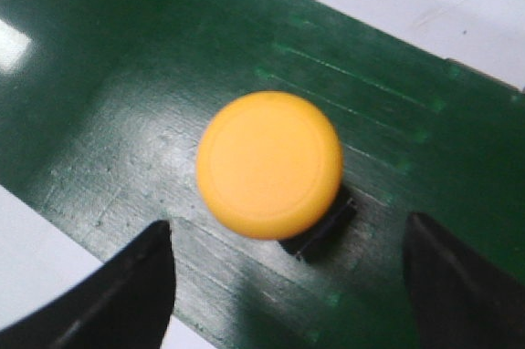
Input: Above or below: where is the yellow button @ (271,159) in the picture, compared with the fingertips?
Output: above
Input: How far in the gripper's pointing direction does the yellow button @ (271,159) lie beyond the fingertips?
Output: 1.2 centimeters
